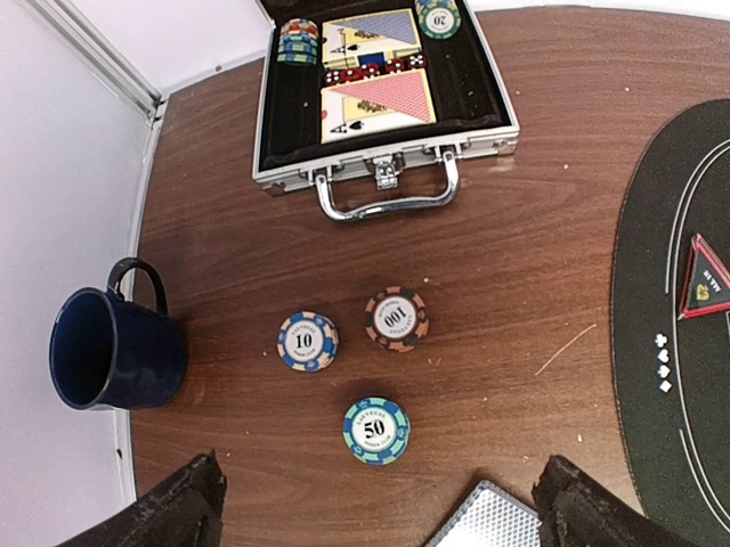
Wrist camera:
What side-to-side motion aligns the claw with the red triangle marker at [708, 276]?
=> 24.8 centimetres to the right
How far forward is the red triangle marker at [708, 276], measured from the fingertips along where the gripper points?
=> approximately 13.6 centimetres
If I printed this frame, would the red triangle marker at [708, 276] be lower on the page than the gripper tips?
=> no
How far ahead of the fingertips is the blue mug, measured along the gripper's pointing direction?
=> approximately 10.8 centimetres
